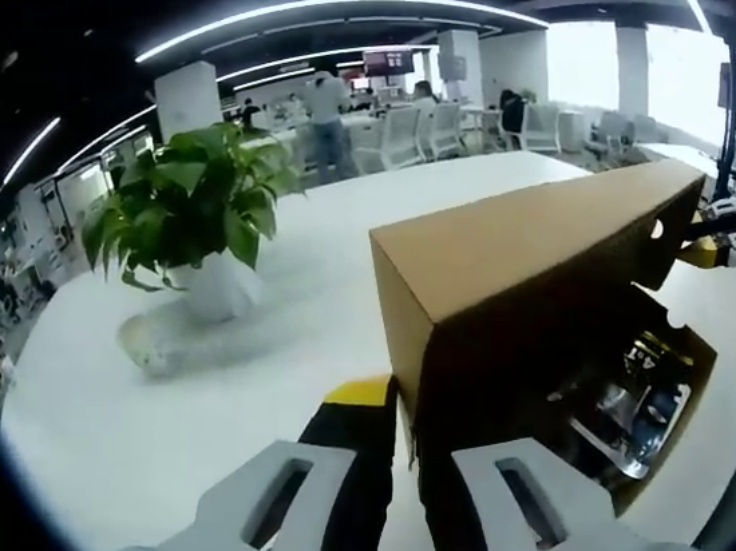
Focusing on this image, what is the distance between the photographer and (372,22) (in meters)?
3.907

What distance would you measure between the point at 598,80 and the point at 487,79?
2.910m

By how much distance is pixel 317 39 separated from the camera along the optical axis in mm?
4328

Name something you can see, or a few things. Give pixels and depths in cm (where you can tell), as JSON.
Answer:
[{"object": "cardboard shoe box", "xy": [547, 304]}, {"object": "white table", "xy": [158, 409]}, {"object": "potted plant", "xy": [194, 218], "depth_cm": 31.1}]

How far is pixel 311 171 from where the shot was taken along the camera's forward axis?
2.886 m

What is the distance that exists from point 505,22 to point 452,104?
13.351ft

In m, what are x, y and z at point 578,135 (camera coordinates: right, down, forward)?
(3.250, -2.154, 3.143)

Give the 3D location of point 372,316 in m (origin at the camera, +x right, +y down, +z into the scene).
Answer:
(0.006, 0.057, 0.400)

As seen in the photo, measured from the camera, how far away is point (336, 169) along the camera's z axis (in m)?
2.681

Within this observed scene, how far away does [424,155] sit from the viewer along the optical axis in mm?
2497

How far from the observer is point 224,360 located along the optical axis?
1.204 ft

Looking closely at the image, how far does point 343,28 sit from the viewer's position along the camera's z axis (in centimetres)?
405.6

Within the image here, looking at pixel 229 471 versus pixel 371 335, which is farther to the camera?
pixel 371 335

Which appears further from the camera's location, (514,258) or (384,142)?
(384,142)

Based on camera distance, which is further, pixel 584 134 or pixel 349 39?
pixel 349 39

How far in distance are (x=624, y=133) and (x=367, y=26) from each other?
16.691ft

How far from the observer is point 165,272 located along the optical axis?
0.328 meters

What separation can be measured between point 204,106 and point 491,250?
5485 millimetres
